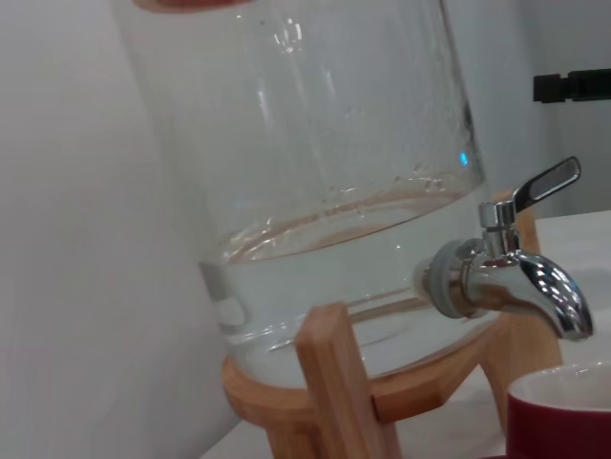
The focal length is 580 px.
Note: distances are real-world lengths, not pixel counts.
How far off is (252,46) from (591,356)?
33.0cm

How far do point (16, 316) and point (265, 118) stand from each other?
212 mm

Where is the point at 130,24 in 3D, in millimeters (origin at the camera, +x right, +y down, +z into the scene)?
(-75, -92, 261)

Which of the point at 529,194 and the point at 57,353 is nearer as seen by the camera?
the point at 529,194

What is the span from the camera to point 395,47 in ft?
0.77

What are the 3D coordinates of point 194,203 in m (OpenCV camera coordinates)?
(-0.048, -0.013, 0.267)

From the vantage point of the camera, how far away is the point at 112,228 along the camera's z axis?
401 mm

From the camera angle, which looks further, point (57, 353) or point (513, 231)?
point (57, 353)

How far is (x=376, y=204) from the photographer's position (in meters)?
0.24

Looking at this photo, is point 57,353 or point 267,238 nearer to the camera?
point 267,238

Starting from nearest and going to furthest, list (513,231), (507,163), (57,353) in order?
(513,231)
(57,353)
(507,163)

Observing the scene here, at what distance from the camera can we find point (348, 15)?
0.23 metres

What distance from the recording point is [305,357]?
204 mm

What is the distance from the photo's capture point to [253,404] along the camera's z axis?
25.8 centimetres

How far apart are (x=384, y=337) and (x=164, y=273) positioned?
22.9 centimetres

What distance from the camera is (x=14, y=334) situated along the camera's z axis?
0.35m

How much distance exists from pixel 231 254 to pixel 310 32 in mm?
99

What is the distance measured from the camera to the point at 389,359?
24.8cm

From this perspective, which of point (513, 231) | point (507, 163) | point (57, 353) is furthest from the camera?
point (507, 163)

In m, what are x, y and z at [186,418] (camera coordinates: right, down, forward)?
(-0.085, 0.140, 0.440)

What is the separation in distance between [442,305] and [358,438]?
6.6 cm

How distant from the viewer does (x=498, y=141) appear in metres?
0.84

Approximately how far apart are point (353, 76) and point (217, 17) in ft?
0.20
